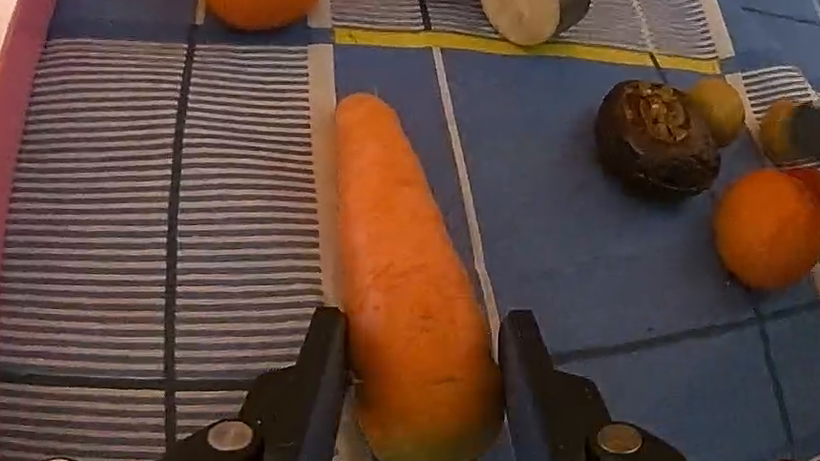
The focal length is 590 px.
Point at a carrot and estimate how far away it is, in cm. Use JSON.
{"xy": [428, 378], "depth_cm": 10.0}
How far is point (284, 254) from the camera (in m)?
0.141
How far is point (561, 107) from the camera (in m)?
0.190
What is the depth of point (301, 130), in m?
0.161
